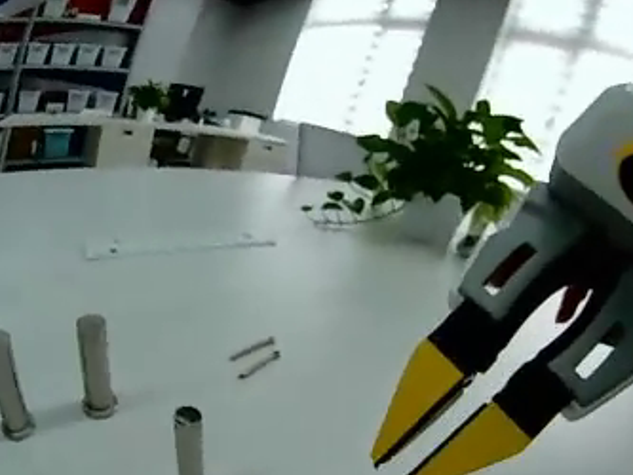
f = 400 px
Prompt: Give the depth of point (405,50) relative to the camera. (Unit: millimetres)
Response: 3179

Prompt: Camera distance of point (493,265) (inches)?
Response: 5.6

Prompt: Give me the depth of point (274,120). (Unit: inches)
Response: 174.5

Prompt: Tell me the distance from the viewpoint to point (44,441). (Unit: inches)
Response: 7.2

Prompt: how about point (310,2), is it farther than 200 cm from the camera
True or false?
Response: True.

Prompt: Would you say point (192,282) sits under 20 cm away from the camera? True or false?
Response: False.

